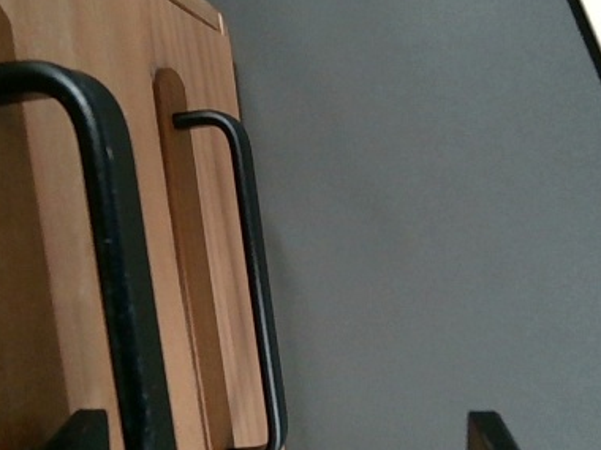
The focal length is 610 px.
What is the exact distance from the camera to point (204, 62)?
341mm

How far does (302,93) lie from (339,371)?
0.19 metres

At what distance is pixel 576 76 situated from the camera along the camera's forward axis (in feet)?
1.20

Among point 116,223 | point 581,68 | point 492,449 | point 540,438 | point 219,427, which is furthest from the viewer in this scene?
point 540,438

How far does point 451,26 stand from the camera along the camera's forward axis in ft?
1.24

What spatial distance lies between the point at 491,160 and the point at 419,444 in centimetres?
19.2

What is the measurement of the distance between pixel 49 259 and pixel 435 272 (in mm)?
274

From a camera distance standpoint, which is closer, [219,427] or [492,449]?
[492,449]

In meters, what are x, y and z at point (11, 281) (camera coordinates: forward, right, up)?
(0.150, -0.070, -0.014)

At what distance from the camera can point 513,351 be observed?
1.269 feet

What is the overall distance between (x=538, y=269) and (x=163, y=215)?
0.24m

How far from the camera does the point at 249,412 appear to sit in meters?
0.33

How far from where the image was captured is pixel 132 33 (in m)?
0.25

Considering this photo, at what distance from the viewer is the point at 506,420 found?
391mm

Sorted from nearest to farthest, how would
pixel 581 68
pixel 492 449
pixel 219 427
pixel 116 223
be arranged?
pixel 492 449 < pixel 116 223 < pixel 219 427 < pixel 581 68

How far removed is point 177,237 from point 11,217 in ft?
0.37

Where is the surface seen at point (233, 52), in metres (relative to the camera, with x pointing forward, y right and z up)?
(0.403, -0.044, 0.114)

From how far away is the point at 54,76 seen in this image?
140mm

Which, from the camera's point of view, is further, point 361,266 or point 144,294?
point 361,266

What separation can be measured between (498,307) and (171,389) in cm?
23.0

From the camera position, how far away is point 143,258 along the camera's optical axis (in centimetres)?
15.1

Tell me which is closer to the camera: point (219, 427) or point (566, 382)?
point (219, 427)

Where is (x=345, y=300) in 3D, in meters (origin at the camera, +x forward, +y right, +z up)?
(0.404, 0.030, -0.050)
